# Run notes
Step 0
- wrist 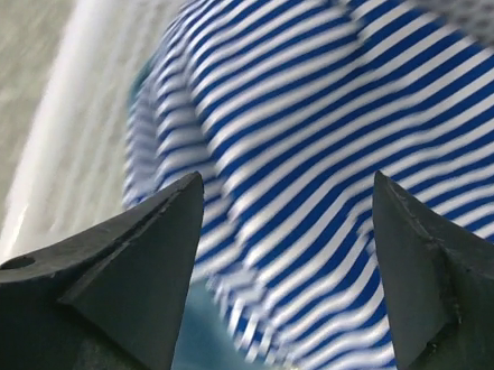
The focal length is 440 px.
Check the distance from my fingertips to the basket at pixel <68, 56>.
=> approx. 18.1cm
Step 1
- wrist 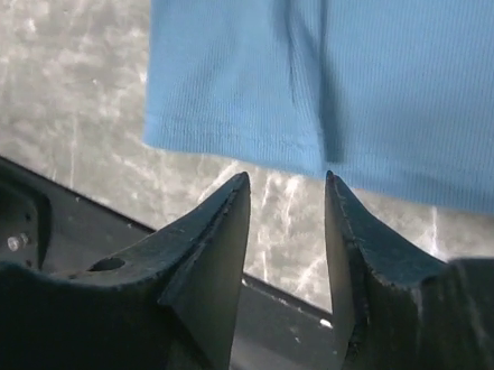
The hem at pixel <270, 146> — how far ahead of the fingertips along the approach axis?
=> approx. 5.5cm
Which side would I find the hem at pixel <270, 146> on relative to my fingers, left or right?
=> left
